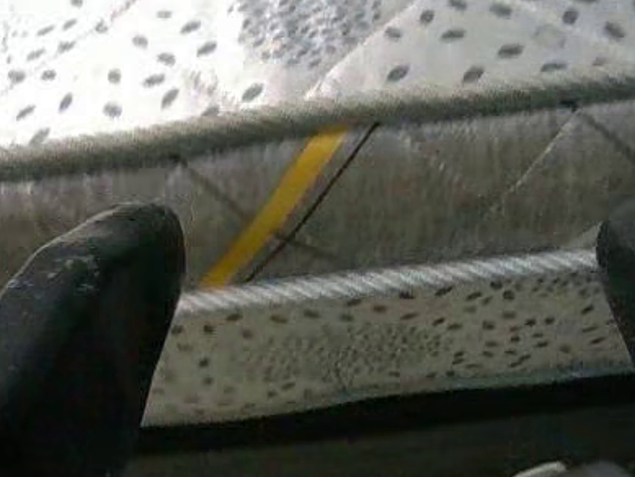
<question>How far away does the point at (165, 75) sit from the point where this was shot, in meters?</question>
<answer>around 0.254 m</answer>
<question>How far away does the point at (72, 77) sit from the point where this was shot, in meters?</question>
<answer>around 0.262 m</answer>
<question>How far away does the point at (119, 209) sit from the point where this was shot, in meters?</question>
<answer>around 0.093 m</answer>
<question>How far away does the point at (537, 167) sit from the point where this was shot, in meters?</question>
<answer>around 0.231 m</answer>
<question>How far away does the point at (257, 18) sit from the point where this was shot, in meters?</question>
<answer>around 0.263 m</answer>
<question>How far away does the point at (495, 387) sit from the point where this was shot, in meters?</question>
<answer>around 0.379 m</answer>
